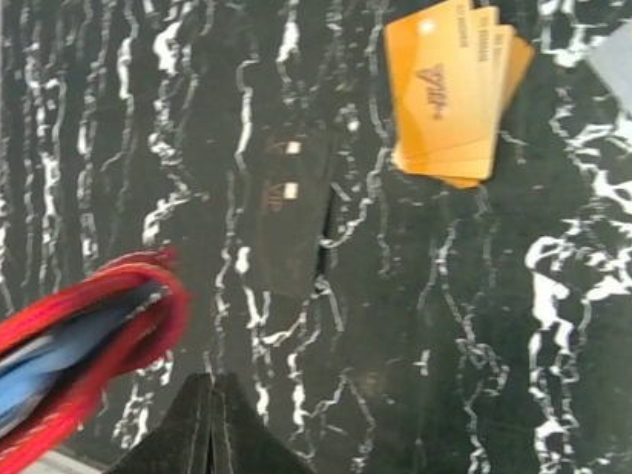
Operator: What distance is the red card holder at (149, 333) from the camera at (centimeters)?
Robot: 12.9cm from the camera.
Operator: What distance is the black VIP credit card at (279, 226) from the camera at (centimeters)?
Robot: 48.5cm from the camera.
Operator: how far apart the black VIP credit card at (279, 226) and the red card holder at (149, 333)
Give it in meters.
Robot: Just about 0.366m.
